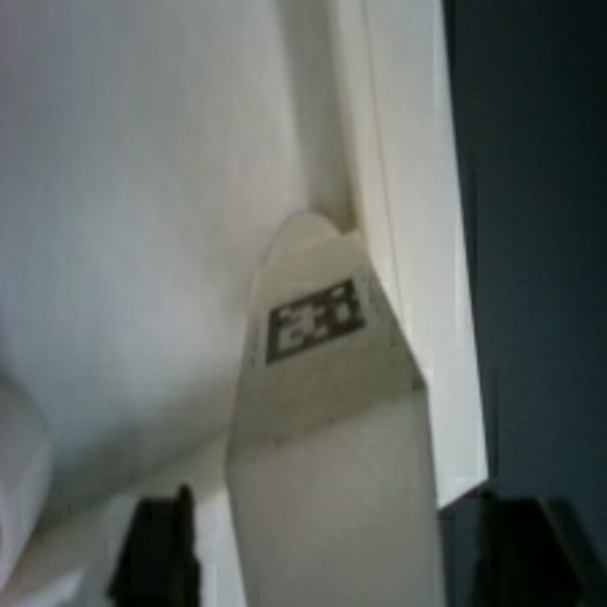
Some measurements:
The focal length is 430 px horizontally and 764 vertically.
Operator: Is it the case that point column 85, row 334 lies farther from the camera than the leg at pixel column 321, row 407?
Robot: yep
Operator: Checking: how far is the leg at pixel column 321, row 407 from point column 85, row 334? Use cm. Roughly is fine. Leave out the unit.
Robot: 11
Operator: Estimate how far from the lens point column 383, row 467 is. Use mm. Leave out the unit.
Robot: 65
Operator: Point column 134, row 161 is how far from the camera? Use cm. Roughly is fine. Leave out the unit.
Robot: 14
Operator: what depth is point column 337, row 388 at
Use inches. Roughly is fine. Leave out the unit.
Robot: 3
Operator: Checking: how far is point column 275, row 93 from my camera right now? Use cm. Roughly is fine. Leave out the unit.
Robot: 14
